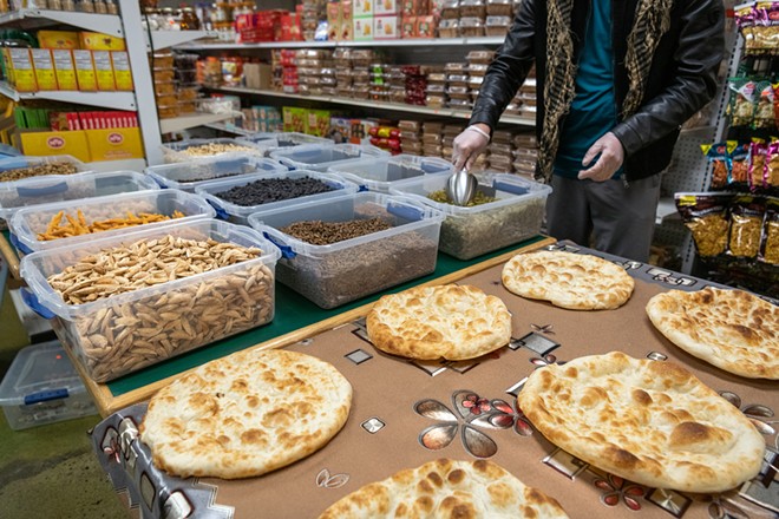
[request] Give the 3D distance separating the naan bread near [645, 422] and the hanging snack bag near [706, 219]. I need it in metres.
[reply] 1.052 m.
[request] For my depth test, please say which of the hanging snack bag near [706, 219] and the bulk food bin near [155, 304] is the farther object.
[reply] The hanging snack bag.
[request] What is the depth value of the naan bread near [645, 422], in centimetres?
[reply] 83.1 cm.
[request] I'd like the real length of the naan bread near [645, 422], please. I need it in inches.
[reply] 12.5 in.
